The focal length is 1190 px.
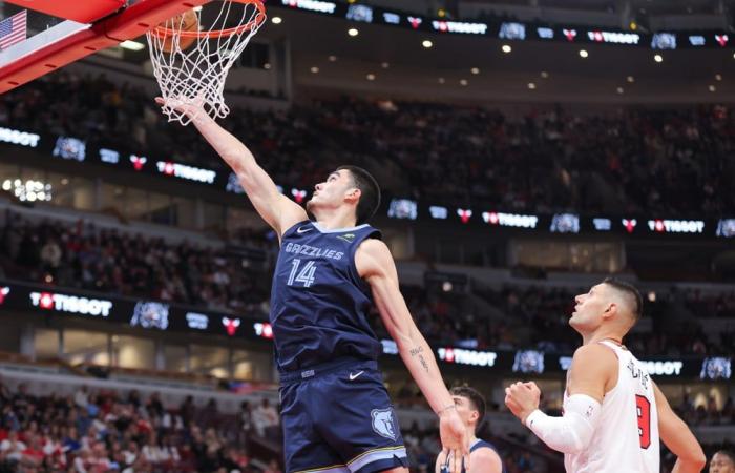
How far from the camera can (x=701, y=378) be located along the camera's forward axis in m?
34.6

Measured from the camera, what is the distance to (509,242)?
131ft

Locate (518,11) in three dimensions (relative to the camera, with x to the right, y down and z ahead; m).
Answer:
(5.26, -7.87, 41.69)

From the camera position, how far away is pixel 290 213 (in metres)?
5.52

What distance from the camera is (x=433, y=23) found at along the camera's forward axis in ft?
125

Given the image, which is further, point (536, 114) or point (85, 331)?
point (536, 114)

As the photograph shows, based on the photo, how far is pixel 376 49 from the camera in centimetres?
4056

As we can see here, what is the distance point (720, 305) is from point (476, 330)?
8.36 m

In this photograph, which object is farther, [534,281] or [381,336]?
[534,281]

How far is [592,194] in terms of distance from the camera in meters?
39.9

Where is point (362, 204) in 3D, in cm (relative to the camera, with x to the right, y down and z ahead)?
(-2, -15, 548)

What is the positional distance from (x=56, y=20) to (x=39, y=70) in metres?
0.35

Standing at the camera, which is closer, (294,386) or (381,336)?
(294,386)

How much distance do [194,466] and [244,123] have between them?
16.4m

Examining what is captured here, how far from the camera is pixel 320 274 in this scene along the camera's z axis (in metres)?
5.13

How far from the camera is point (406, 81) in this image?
140ft

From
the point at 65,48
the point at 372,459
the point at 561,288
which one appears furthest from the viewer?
the point at 561,288

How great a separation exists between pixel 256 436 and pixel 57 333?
6.77 m

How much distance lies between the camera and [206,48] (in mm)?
8828

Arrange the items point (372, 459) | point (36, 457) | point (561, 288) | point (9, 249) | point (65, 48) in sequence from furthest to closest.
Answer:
point (561, 288) → point (9, 249) → point (36, 457) → point (65, 48) → point (372, 459)

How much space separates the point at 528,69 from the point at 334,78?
6.97m

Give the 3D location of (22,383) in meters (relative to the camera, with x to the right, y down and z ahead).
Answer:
(-7.03, 2.99, 24.34)

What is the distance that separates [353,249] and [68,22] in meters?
2.92
